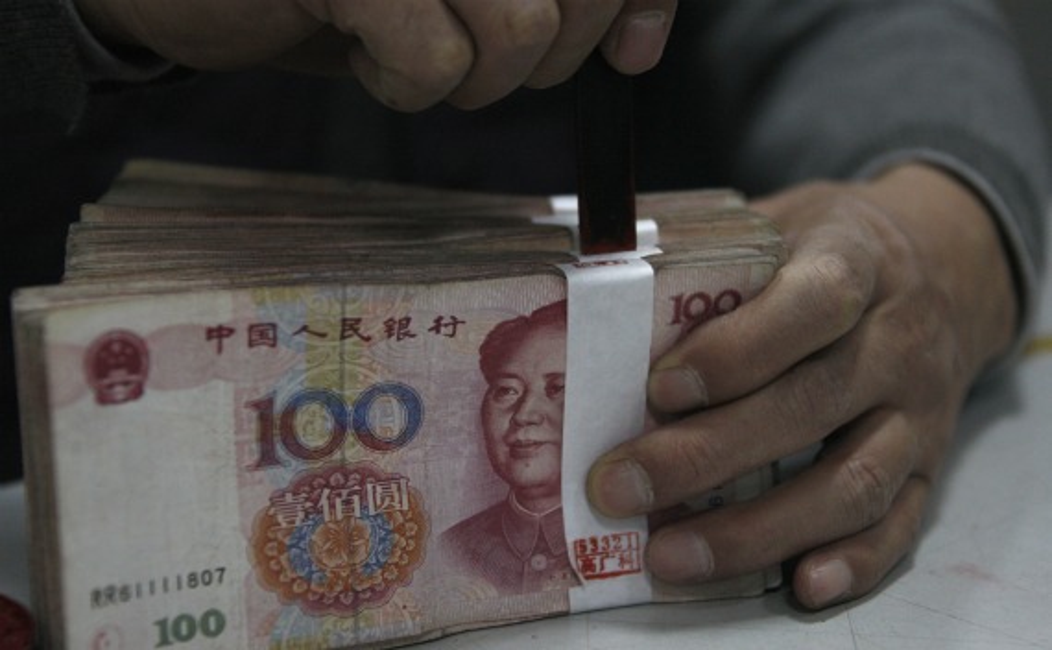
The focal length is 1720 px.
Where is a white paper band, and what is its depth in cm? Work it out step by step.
Position in the image: (604, 418)
Edges: (600, 606), (608, 255)
Span in the image = sqrt((608 - 600)^2 + (606 - 255)^2) = 351 px
Real span ≈ 7.6 cm
Distance = focal length * real span / span in the image = 1720 * 7.6 / 351 = 37.2 cm
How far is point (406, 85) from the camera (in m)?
0.366
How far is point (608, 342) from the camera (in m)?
0.371
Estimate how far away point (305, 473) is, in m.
0.358
